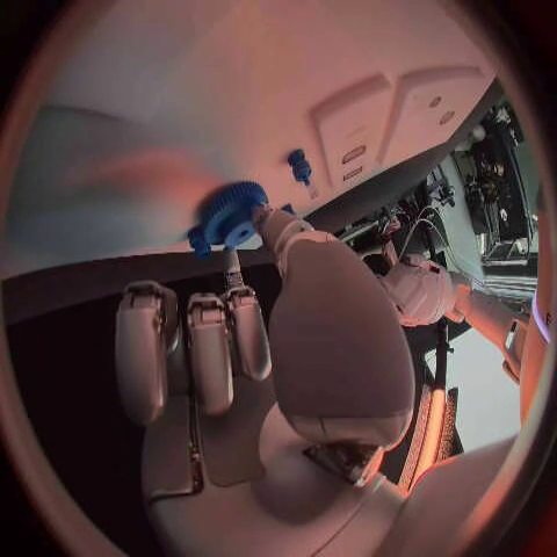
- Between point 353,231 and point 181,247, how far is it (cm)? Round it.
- 154 cm
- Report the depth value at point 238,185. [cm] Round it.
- 11 cm
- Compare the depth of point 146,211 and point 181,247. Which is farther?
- point 181,247
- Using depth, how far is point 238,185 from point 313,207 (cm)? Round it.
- 15 cm
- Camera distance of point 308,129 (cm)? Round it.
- 8 cm
